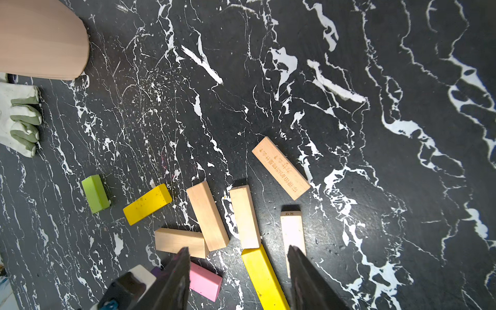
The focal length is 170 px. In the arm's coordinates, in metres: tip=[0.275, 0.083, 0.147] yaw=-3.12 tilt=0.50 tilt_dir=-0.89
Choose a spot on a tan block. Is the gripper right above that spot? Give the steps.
Tan block: at (295, 184)
Where the gripper would land: (275, 190)
Offset right in the image: about 0.024 m
Offset up in the image: about 0.012 m
Image right, in the arm's axes = (cos(yaw), sin(yaw)) = (cos(-3.12), sin(-3.12)) = (-1.000, -0.022)
Image up, in the arm's axes = (-sin(yaw), cos(yaw)) = (0.022, -1.000)
Move = offset right * image right + offset up * image up = 0.024 * (-1.000, -0.022) + 0.012 * (0.022, -1.000) = (-0.024, -0.013) m
New position = tip + move = (0.275, 0.083) + (-0.024, -0.013) = (0.251, 0.070) m
Length of the move = sqrt((-0.024)^2 + (-0.013)^2) = 0.027 m
Lined up (within 0.02 m)? 0.027 >= 0.02, so no
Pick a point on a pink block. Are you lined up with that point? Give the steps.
Pink block: at (205, 281)
Where the gripper would land: (275, 190)
Offset right in the image: about -0.097 m
Offset up in the image: about -0.132 m
Image right, in the arm's axes = (cos(yaw), sin(yaw)) = (cos(-3.12), sin(-3.12)) = (-1.000, -0.022)
Image up, in the arm's axes = (-sin(yaw), cos(yaw)) = (0.022, -1.000)
Move = offset right * image right + offset up * image up = -0.097 * (-1.000, -0.022) + (-0.132) * (0.022, -1.000) = (0.094, 0.134) m
New position = tip + move = (0.275, 0.083) + (0.094, 0.134) = (0.369, 0.217) m
Length of the move = sqrt(0.094^2 + 0.134^2) = 0.164 m
Lined up (within 0.02 m)? 0.164 >= 0.02, so no
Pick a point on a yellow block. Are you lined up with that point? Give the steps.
Yellow block: at (255, 260)
Where the gripper would land: (275, 190)
Offset right in the image: about -0.022 m
Offset up in the image: about -0.085 m
Image right, in the arm's axes = (cos(yaw), sin(yaw)) = (cos(-3.12), sin(-3.12)) = (-1.000, -0.022)
Image up, in the arm's axes = (-sin(yaw), cos(yaw)) = (0.022, -1.000)
Move = offset right * image right + offset up * image up = -0.022 * (-1.000, -0.022) + (-0.085) * (0.022, -1.000) = (0.020, 0.085) m
New position = tip + move = (0.275, 0.083) + (0.020, 0.085) = (0.295, 0.168) m
Length of the move = sqrt(0.020^2 + 0.085^2) = 0.087 m
Lined up (within 0.02 m)? 0.087 >= 0.02, so no
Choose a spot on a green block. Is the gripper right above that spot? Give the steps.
Green block: at (99, 202)
Where the gripper would land: (275, 190)
Offset right in the image: about -0.308 m
Offset up in the image: about -0.043 m
Image right, in the arm's axes = (cos(yaw), sin(yaw)) = (cos(-3.12), sin(-3.12)) = (-1.000, -0.022)
Image up, in the arm's axes = (-sin(yaw), cos(yaw)) = (0.022, -1.000)
Move = offset right * image right + offset up * image up = -0.308 * (-1.000, -0.022) + (-0.043) * (0.022, -1.000) = (0.307, 0.050) m
New position = tip + move = (0.275, 0.083) + (0.307, 0.050) = (0.582, 0.133) m
Length of the move = sqrt(0.307^2 + 0.050^2) = 0.311 m
Lined up (within 0.02 m)? 0.311 >= 0.02, so no
